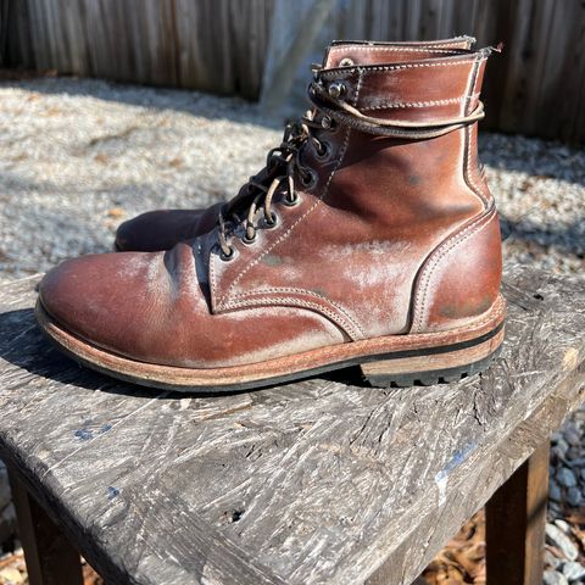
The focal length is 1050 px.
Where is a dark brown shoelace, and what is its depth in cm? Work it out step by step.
Position in the image: (306, 176)
Edge pixels: (218, 217), (479, 102)
Size in pixels = sqrt((479 - 218)^2 + (217 - 102)^2) = 285 px
Actual size ≈ 18.1 cm
Distance from the camera = focal length * actual size / size in pixels = 1050 * 18.1 / 285 = 66.7 cm
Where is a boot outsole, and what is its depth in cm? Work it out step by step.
Position in the image: (307, 365)
Edge pixels: (62, 350), (497, 350)
Size in pixels = 497 - 62 = 435 px
Actual size ≈ 27.9 cm
Distance from the camera = focal length * actual size / size in pixels = 1050 * 27.9 / 435 = 67.3 cm
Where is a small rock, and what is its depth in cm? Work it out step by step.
Position in the image: (561, 541)
Edge pixels: (546, 524), (575, 560)
Size in pixels = sqrt((575 - 546)^2 + (560 - 524)^2) = 46 px
Actual size ≈ 4.3 cm
Distance from the camera = focal length * actual size / size in pixels = 1050 * 4.3 / 46 = 98.2 cm
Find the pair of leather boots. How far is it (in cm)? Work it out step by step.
Position in the image: (315, 245)
Edge pixels: (84, 362), (479, 165)
Size in pixels = sqrt((479 - 84)^2 + (362 - 165)^2) = 441 px
Actual size ≈ 27.8 cm
Distance from the camera = focal length * actual size / size in pixels = 1050 * 27.8 / 441 = 66.2 cm
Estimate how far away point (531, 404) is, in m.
0.674
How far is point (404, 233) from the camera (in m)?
0.659
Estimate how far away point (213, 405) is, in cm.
66.8
